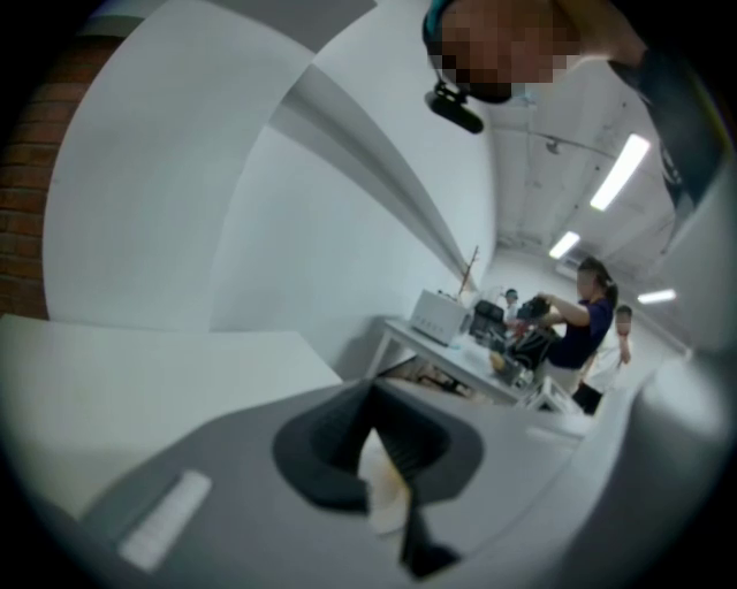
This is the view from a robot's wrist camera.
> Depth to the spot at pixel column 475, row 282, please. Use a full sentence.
The range from the camera to the spot at pixel column 475, row 282 is 291 cm.
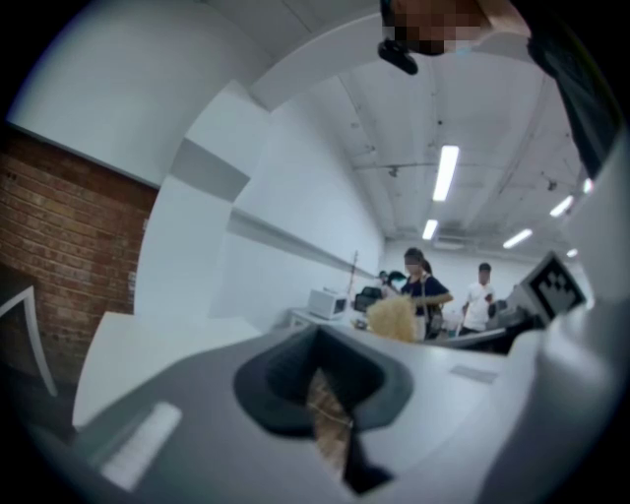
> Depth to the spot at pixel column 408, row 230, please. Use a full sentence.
The range from the camera to the spot at pixel column 408, row 230 is 432 cm.
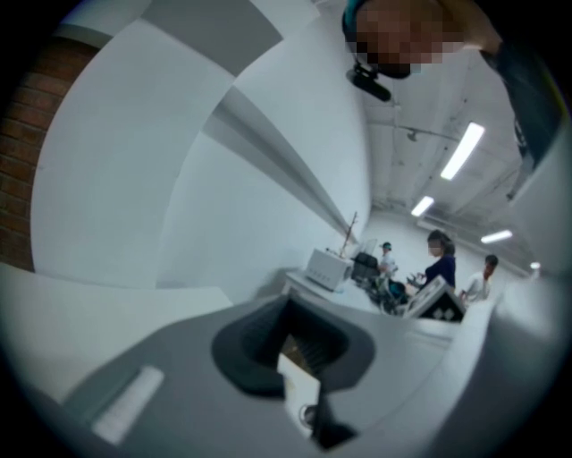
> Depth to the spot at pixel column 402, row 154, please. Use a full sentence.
The range from the camera to the spot at pixel column 402, row 154 is 196 cm.
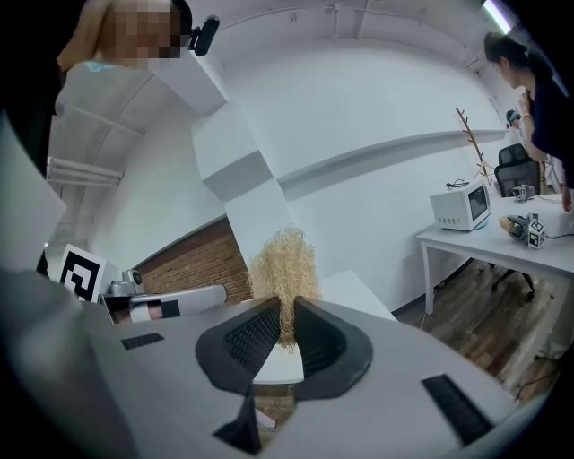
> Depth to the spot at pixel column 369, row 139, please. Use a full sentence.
The range from the camera to the spot at pixel column 369, row 139 is 72 cm.
